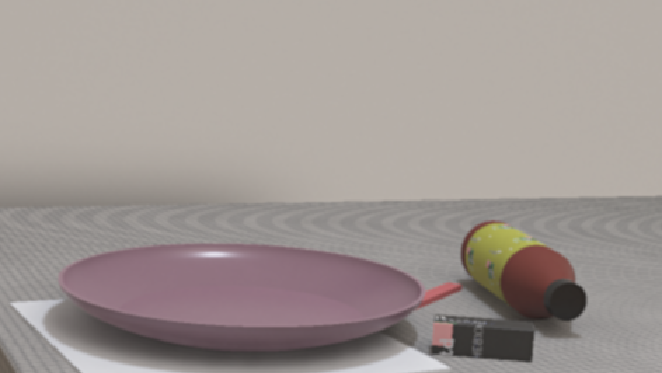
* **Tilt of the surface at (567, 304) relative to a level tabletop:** 90 deg
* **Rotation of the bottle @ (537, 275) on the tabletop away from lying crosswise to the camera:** 79 deg
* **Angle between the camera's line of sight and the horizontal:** 8 deg
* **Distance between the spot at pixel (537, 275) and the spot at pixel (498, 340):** 10.8 cm
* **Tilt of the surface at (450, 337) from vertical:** 0 deg
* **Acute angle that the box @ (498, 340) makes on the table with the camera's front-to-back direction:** 84 deg
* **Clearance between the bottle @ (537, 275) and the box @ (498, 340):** 4.8 cm
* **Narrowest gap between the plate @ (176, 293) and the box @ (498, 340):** 1.3 cm
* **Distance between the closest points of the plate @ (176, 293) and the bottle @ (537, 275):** 7.8 cm
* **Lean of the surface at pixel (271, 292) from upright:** 88 deg
